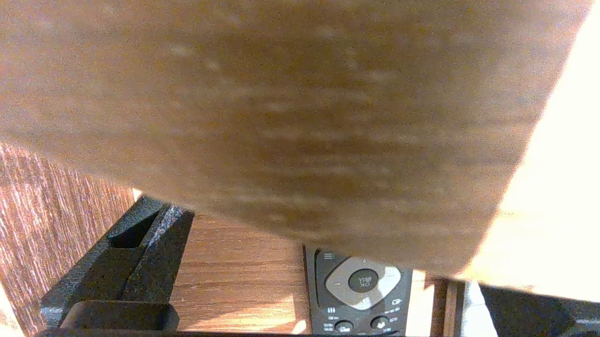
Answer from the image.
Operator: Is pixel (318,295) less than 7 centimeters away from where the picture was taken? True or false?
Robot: false
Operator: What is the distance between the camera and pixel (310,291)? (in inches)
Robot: 5.9
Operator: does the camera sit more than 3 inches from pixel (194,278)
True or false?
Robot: true
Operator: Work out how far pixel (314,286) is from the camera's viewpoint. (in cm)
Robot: 14.8
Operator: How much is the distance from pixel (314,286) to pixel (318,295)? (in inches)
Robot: 0.2
